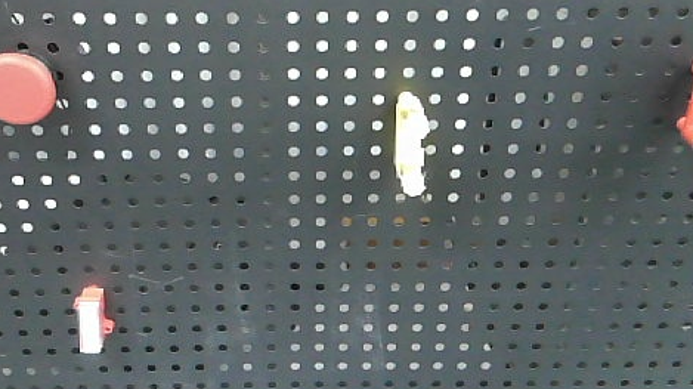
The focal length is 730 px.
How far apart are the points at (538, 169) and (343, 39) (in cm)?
14.0
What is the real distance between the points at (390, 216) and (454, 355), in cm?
11.6
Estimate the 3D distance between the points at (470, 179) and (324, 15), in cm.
13.0
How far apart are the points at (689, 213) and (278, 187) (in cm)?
24.9
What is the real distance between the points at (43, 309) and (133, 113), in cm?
15.1
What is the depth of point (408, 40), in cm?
38.8
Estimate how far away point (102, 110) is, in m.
0.401
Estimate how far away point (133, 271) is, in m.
0.450
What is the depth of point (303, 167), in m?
0.424
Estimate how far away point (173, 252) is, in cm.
44.5
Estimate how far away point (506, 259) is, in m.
0.451
